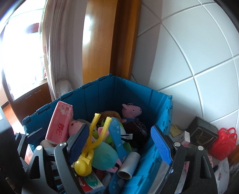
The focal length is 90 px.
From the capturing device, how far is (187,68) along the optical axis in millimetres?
444

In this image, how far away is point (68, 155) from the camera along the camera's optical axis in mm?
61

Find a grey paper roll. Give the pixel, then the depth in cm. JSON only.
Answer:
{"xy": [128, 165], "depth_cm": 22.2}

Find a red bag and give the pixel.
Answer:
(224, 145)

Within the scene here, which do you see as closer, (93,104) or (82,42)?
(93,104)

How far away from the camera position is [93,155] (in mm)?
206

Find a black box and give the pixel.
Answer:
[201, 131]

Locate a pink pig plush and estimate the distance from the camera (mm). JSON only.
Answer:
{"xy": [131, 110], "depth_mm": 539}

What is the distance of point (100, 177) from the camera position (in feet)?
0.721

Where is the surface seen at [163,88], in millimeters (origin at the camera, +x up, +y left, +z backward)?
(88, -313, -602)

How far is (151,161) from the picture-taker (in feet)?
0.568

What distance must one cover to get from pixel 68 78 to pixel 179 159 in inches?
58.36

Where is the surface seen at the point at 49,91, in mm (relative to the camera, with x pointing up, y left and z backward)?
(136, 991, -1029)

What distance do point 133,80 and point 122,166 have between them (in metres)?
0.605

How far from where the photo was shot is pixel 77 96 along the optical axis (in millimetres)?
382

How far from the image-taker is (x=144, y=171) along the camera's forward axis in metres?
0.158

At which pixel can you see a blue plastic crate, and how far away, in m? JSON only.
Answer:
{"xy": [119, 92], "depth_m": 0.602}

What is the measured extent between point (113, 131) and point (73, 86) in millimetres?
1214

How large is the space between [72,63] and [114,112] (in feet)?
3.202

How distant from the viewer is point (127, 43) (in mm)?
485

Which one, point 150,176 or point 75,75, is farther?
point 75,75

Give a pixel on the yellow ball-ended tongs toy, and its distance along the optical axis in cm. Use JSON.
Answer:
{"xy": [101, 138], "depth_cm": 22.1}

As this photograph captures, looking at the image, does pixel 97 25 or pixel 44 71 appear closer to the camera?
pixel 97 25
